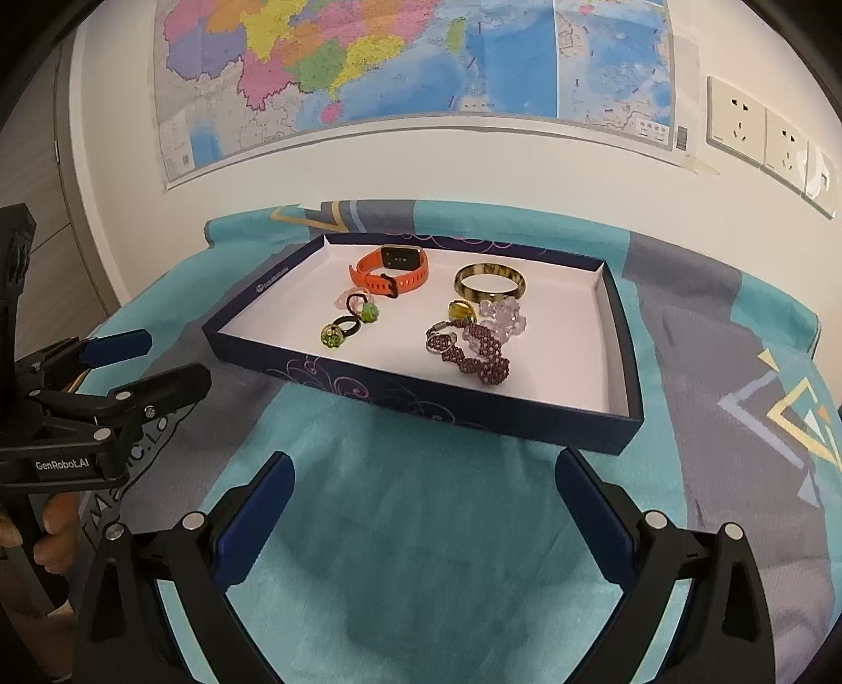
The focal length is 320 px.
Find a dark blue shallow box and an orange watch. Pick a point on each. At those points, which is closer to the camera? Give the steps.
Dark blue shallow box: at (571, 390), depth ~ 18.4 cm
Orange watch: at (396, 257), depth ~ 30.0 cm
Depths: 18.4 < 30.0
Answer: dark blue shallow box
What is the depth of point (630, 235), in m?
0.29
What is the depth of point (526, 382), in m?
0.19
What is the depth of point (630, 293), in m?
0.26
